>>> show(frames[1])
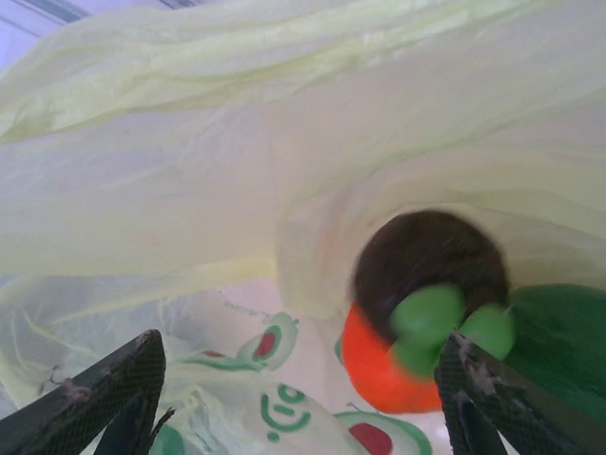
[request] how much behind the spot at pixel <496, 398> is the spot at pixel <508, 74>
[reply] Measured from the camera, the spot at pixel <508, 74> sits behind the spot at pixel <496, 398> by 6.5 inches.
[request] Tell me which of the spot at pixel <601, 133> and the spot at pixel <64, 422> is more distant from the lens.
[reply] Of the spot at pixel <601, 133> and the spot at pixel <64, 422>, the one with the larger depth is the spot at pixel <601, 133>.
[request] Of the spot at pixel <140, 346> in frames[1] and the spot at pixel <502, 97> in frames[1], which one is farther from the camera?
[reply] From the camera's viewpoint, the farther of the spot at pixel <502, 97> in frames[1] and the spot at pixel <140, 346> in frames[1] is the spot at pixel <502, 97> in frames[1].
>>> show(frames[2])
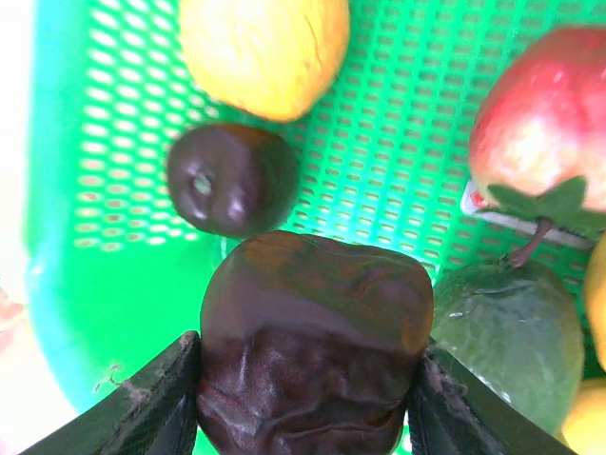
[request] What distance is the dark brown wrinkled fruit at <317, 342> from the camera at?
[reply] Along the camera's viewing axis, the dark brown wrinkled fruit at <317, 342> is 2.8 inches out.
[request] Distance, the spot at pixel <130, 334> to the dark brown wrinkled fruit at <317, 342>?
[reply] A straight line from the spot at pixel <130, 334> to the dark brown wrinkled fruit at <317, 342> would be 5.7 inches long.
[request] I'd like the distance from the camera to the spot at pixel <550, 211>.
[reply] The depth of the spot at pixel <550, 211> is 4.9 inches.
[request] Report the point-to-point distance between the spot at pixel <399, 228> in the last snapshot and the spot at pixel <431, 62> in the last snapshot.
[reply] The distance of the spot at pixel <399, 228> in the last snapshot from the spot at pixel <431, 62> in the last snapshot is about 3.2 inches.
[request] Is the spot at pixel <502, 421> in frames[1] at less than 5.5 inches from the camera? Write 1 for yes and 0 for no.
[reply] 1
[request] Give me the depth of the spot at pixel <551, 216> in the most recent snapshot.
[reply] The distance from the camera to the spot at pixel <551, 216> in the most recent snapshot is 5.0 inches.
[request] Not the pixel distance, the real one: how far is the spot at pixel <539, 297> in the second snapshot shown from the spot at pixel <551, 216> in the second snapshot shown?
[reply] The spot at pixel <539, 297> in the second snapshot shown and the spot at pixel <551, 216> in the second snapshot shown are 1.1 inches apart.
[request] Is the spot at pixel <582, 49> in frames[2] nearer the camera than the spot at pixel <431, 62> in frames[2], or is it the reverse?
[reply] Measured from the camera, the closer of the spot at pixel <582, 49> in frames[2] and the spot at pixel <431, 62> in frames[2] is the spot at pixel <582, 49> in frames[2].
